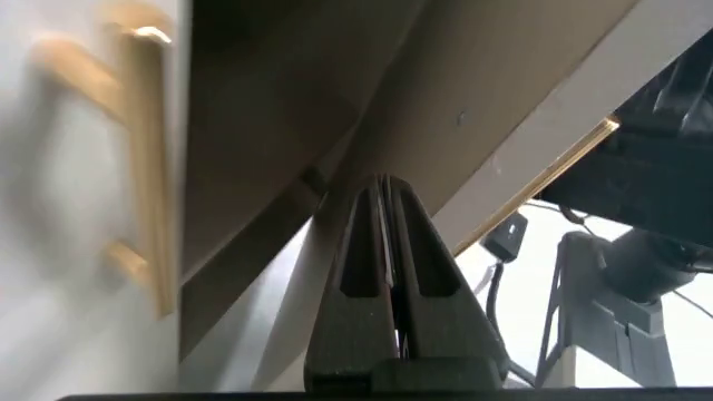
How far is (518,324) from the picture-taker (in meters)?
1.00

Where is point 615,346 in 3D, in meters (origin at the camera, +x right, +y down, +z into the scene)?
(0.273, 0.149, 0.375)

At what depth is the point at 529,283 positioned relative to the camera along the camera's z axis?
3.654 feet

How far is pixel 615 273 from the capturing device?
1.380 ft

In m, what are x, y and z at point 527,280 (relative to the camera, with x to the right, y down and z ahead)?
(0.535, 0.233, 1.119)

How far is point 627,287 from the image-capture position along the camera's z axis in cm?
41.2

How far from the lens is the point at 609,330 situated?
15.20 inches

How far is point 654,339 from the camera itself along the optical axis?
392 mm

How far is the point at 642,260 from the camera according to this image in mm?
398

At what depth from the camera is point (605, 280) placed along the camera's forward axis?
427 millimetres

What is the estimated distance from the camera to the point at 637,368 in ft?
1.20
